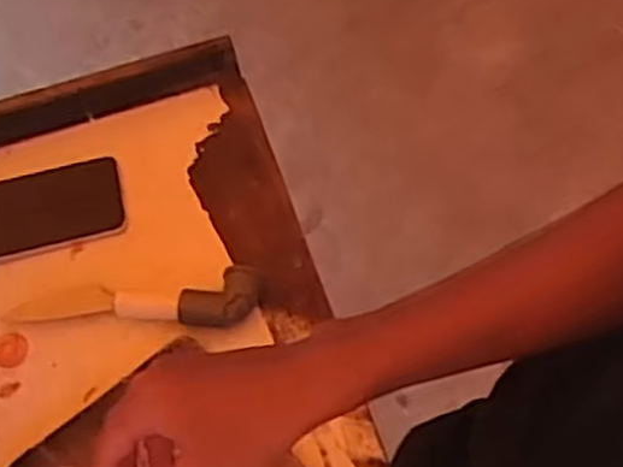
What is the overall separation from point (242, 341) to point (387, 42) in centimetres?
118.7

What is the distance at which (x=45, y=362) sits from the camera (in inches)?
27.64

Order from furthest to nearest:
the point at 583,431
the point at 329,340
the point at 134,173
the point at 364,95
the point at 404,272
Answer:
the point at 364,95, the point at 404,272, the point at 134,173, the point at 583,431, the point at 329,340

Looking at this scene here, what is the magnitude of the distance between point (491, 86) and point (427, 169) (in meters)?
0.249

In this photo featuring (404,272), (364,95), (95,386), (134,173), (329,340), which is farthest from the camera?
(364,95)

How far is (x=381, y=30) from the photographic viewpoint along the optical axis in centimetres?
178.2

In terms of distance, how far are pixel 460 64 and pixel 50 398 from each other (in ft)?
4.280

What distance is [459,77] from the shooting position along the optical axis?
1785 mm

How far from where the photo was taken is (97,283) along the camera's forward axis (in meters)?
0.724

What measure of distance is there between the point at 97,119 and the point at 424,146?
3.158 ft

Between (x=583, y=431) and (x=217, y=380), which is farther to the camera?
(x=583, y=431)

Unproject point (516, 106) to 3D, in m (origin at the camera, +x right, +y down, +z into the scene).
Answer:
(0.382, -0.237, 1.680)

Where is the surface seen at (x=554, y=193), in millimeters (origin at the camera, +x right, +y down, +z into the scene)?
(441, -73, 1628)

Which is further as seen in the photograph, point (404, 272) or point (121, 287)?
point (404, 272)

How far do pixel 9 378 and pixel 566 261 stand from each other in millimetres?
458

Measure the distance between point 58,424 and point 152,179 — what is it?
0.720 feet

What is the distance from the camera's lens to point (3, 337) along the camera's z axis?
0.716 m

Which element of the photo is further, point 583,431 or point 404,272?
point 404,272

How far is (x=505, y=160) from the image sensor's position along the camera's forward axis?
1.647 meters

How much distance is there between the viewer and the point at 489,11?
1849mm

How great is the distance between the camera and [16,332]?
71.6 cm

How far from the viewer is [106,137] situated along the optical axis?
0.799m

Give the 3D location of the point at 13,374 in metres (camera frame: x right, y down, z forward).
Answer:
(-0.227, 0.108, 0.702)
